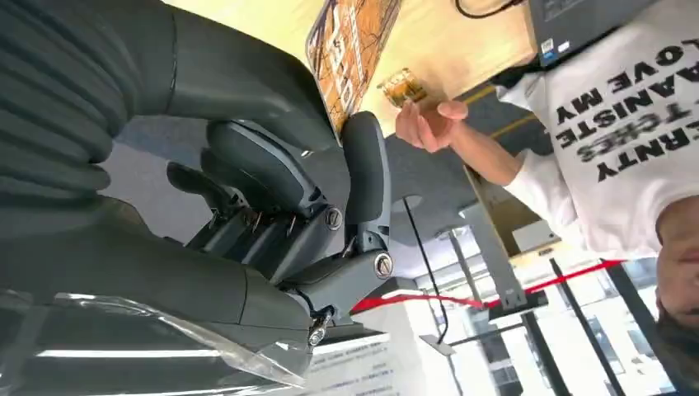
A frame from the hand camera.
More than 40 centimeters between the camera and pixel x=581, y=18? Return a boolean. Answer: True
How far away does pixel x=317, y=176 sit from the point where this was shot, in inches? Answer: 88.8 inches.
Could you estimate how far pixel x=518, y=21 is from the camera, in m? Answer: 0.521 meters.
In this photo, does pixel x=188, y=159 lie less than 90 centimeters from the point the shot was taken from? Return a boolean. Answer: False
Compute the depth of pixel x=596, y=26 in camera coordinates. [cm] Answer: 54.2 centimeters.
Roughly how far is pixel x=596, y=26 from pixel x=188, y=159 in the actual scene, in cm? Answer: 181.6 centimeters.
